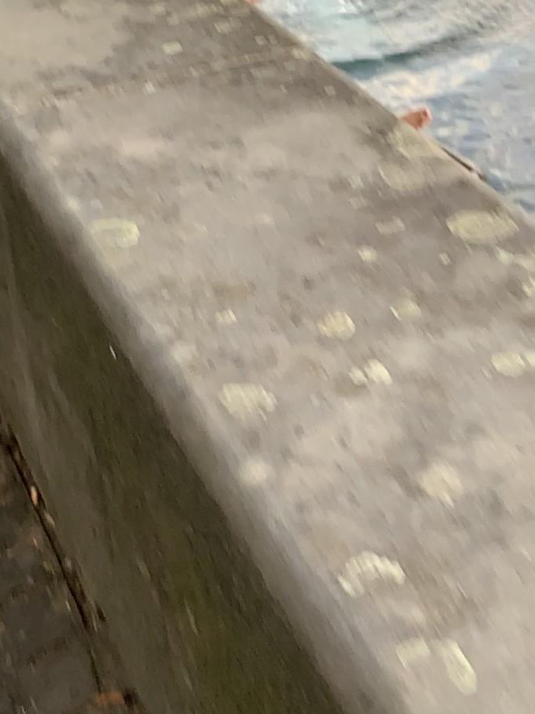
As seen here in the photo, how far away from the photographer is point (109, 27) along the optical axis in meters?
1.70

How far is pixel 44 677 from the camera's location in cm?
175

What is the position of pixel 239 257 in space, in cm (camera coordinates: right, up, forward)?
(-3, 10, 122)

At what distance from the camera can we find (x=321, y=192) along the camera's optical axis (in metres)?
1.31

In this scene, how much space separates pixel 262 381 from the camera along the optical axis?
1.07 meters

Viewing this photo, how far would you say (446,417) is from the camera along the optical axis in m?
1.03

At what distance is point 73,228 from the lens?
1288 millimetres

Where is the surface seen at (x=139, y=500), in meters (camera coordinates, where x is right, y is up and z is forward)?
(-0.12, -0.14, 1.23)

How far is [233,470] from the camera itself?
3.26ft

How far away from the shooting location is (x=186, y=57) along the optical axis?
1.61 m

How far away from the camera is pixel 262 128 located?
144 centimetres

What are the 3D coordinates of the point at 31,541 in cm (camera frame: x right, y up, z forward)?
(-36, -28, 194)
